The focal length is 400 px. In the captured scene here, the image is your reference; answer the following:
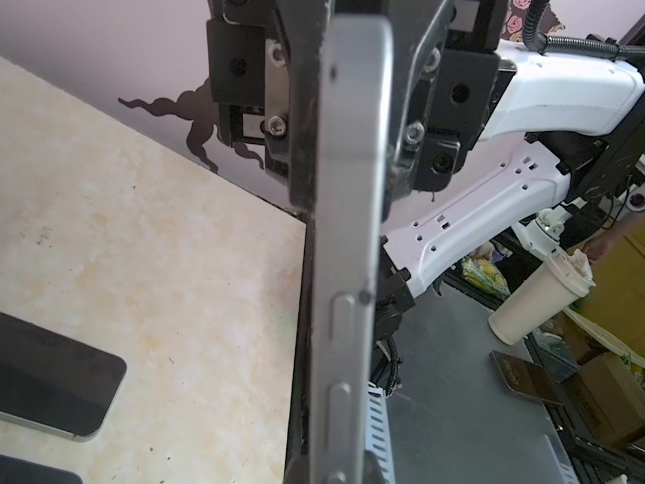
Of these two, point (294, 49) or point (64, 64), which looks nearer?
point (294, 49)

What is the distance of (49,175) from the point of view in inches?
18.59

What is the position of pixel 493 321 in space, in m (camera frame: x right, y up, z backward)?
(0.355, -0.155, -0.827)

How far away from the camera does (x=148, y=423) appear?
34.0cm

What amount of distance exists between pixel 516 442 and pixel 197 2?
30.95 inches

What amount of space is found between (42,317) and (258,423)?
21.6 cm

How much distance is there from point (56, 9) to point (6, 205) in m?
0.361

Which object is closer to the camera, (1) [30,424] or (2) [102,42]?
(1) [30,424]

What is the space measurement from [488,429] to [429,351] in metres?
0.132

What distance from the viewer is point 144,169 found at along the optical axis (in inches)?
22.67

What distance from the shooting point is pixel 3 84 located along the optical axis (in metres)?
0.540

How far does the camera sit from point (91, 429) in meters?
0.307

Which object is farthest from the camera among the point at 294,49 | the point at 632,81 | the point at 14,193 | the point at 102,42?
the point at 102,42

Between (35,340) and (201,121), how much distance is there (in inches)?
18.05

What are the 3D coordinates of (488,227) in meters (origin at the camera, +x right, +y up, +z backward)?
(0.175, 0.013, -0.421)

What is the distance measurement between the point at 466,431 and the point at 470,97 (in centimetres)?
52.8

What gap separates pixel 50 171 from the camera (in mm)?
476

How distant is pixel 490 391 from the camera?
26.21 inches

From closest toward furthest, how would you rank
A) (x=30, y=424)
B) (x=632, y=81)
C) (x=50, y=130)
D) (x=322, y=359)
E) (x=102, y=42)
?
1. (x=322, y=359)
2. (x=30, y=424)
3. (x=632, y=81)
4. (x=50, y=130)
5. (x=102, y=42)

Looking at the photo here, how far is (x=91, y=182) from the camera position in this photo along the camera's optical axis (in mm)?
502

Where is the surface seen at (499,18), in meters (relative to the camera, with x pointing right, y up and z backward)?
(0.062, 0.073, -0.143)

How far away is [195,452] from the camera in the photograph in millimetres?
343

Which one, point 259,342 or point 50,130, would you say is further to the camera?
point 50,130
